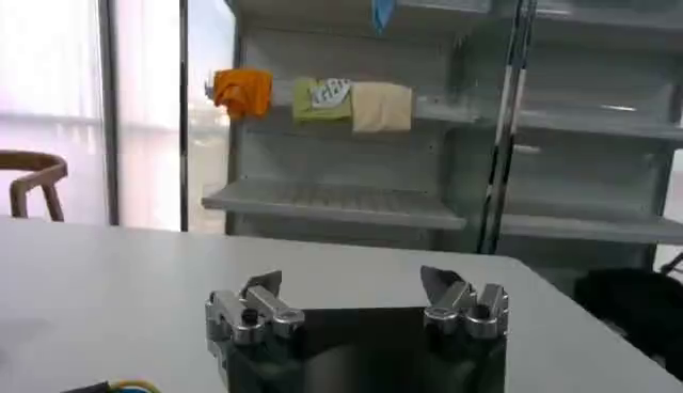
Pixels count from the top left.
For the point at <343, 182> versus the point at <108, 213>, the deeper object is the point at <108, 213>.
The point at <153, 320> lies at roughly 1.2 feet from the camera.
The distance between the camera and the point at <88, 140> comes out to 5.9 feet.
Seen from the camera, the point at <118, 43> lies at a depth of 5.5 feet.
